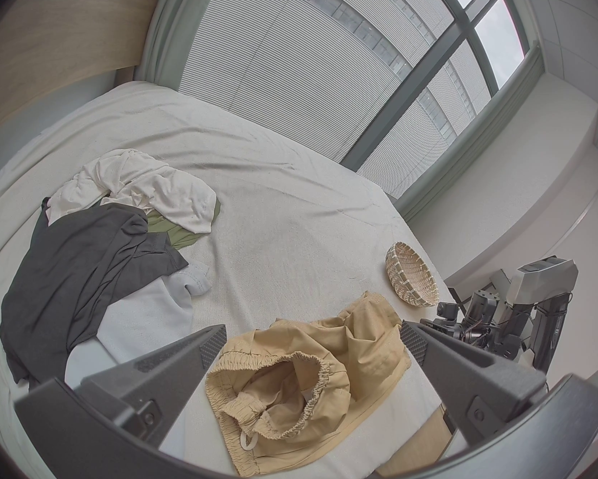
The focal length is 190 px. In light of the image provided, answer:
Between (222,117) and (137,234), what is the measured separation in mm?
788

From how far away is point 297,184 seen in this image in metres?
0.703

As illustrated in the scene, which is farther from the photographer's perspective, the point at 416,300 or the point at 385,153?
the point at 385,153

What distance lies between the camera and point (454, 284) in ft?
5.792

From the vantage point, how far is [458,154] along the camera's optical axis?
1.296 metres

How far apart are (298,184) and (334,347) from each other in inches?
23.15

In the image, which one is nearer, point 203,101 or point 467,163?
point 203,101

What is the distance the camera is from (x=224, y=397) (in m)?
0.202

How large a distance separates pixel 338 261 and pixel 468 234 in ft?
5.881

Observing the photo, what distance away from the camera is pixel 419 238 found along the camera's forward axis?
1853 mm

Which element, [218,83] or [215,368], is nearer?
[215,368]

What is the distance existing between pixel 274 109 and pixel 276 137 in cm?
27.4

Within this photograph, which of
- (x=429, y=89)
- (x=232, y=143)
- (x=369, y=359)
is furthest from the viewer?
(x=429, y=89)

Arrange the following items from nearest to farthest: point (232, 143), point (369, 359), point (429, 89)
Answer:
point (369, 359) < point (232, 143) < point (429, 89)

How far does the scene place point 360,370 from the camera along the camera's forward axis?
24.5 cm

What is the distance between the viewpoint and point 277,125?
1.132 metres

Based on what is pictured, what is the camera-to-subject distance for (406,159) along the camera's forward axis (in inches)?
56.68

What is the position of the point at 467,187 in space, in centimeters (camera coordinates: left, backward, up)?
(-172.1, -144.3, 52.5)

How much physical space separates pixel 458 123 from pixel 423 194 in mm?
790

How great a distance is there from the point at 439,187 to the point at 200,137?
6.761 feet

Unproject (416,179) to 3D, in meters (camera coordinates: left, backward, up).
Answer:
(-1.182, -1.620, 0.598)

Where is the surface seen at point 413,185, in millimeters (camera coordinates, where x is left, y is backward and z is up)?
(-1139, -1631, 540)

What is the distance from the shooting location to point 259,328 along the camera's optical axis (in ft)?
1.003
